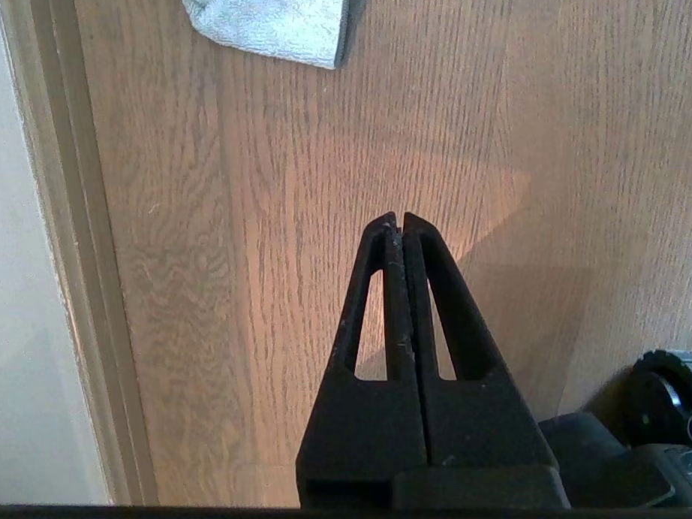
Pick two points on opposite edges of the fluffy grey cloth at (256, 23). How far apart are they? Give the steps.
Real span ≈ 12.8 cm
Endpoints: (192, 23), (347, 23)
Span in pixels = 347 - 192 = 155 px
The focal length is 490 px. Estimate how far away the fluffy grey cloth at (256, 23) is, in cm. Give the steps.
Distance from the camera = focal length * real span / span in pixels = 490 * 12.8 / 155 = 40.5 cm
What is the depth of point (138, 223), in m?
0.50
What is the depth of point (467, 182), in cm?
47.7
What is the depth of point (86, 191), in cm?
45.0
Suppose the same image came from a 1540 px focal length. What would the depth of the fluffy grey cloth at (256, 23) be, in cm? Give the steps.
Distance from the camera = focal length * real span / span in pixels = 1540 * 12.8 / 155 = 127.2 cm
